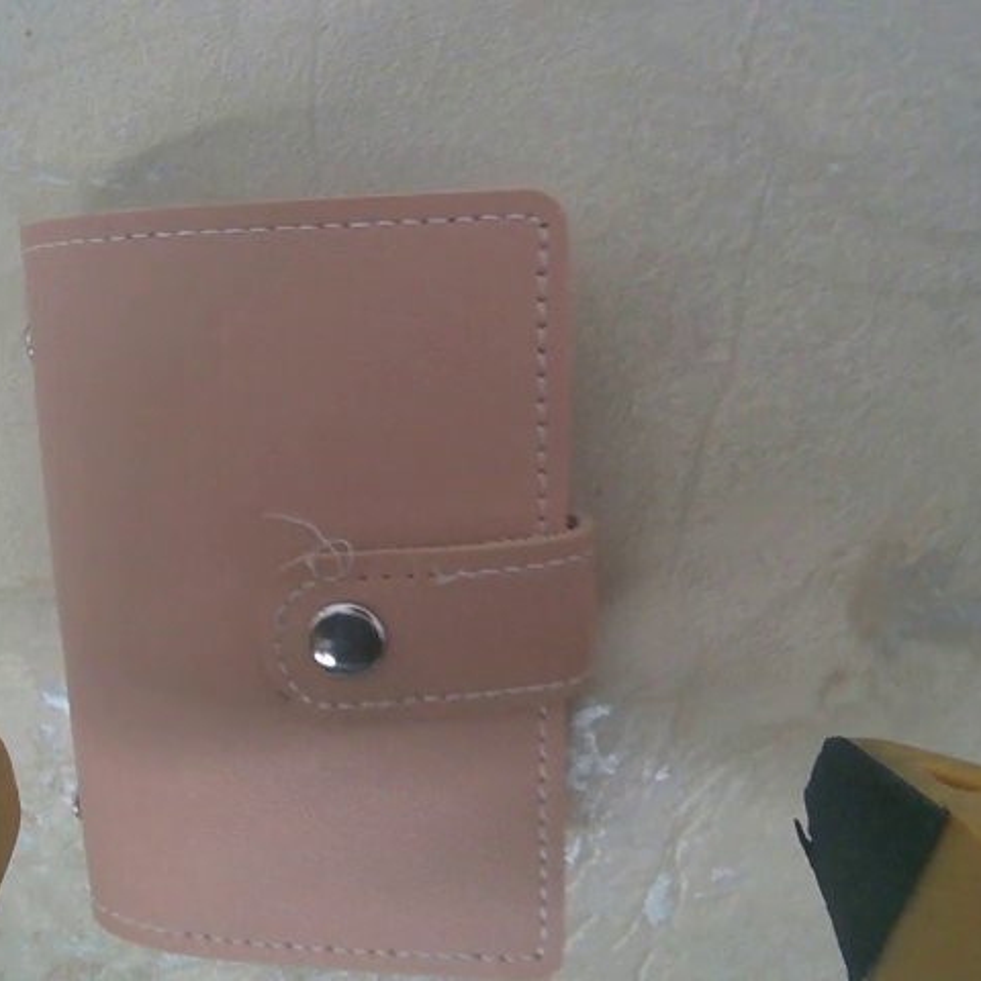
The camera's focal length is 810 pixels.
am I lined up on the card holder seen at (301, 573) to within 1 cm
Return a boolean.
false
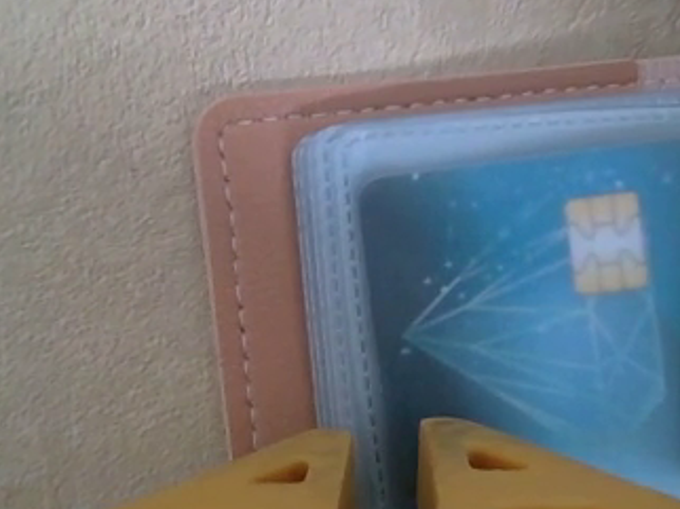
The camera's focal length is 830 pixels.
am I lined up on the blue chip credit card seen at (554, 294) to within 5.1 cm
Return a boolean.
true
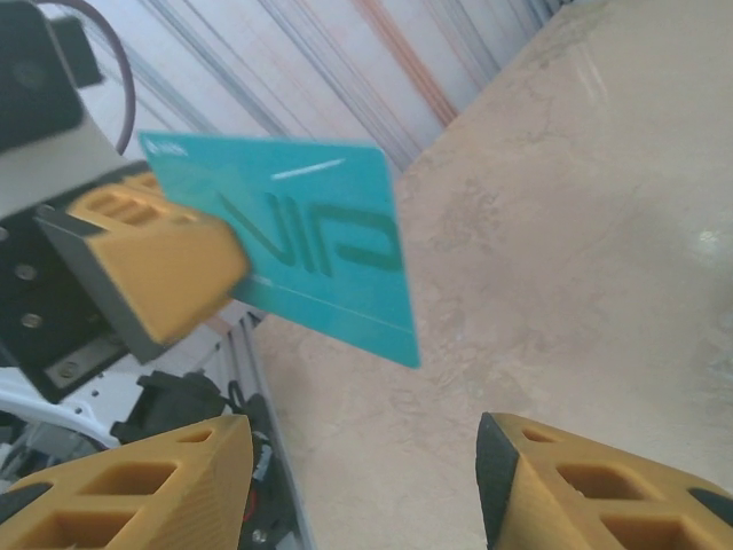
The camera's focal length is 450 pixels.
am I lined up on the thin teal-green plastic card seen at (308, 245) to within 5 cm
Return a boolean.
true
